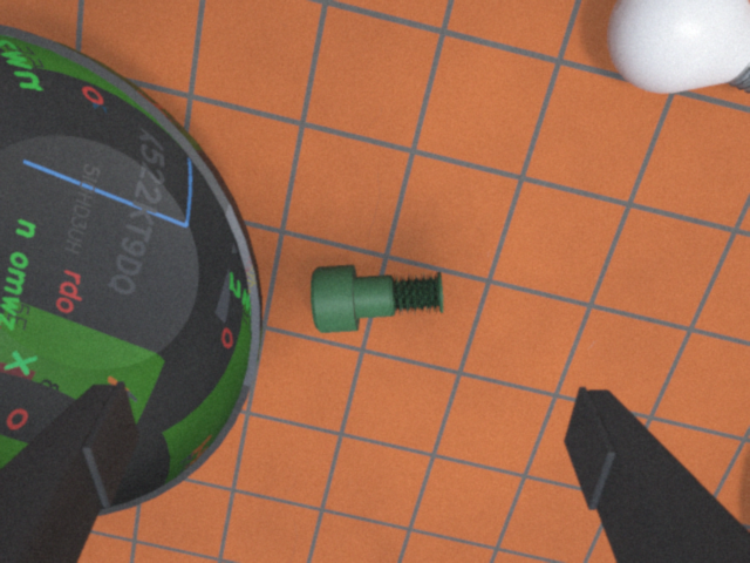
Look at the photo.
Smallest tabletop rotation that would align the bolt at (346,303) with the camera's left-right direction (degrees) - 5 deg
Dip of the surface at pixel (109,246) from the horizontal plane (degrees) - 0 deg
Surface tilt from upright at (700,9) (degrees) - 80 deg
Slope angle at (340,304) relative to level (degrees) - 11 deg
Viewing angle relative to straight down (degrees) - 19 deg
